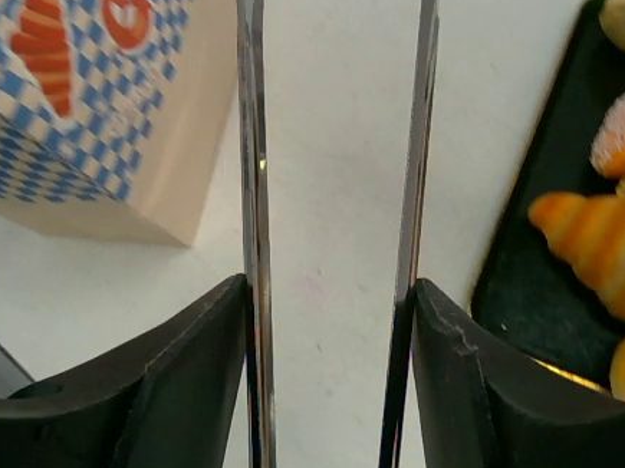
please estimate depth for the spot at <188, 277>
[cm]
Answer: 46.2
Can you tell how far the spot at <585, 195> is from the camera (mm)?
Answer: 400
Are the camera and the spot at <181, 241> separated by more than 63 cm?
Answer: no
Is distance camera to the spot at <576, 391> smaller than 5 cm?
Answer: no
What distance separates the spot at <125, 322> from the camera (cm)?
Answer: 46.2
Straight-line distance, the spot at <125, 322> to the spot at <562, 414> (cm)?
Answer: 43.9
